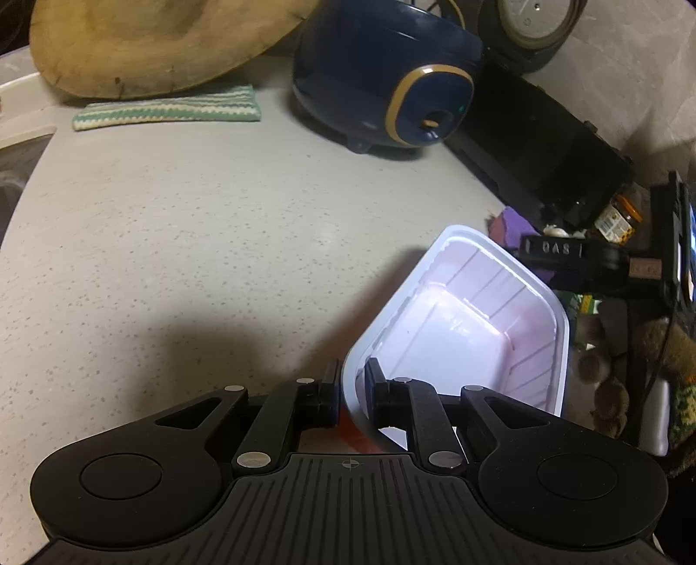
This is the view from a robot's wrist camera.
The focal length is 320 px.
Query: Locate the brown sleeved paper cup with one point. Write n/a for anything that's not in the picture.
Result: n/a
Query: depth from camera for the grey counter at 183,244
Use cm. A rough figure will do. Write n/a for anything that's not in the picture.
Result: 22
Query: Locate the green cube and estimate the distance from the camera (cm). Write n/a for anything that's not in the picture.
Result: n/a
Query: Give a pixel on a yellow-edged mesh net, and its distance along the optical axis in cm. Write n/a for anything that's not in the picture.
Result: n/a
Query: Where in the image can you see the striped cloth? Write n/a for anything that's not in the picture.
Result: 170,111
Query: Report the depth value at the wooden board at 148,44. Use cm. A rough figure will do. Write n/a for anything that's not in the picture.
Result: 26
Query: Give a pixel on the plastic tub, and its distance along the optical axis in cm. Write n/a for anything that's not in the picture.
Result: 470,322, 24 cm
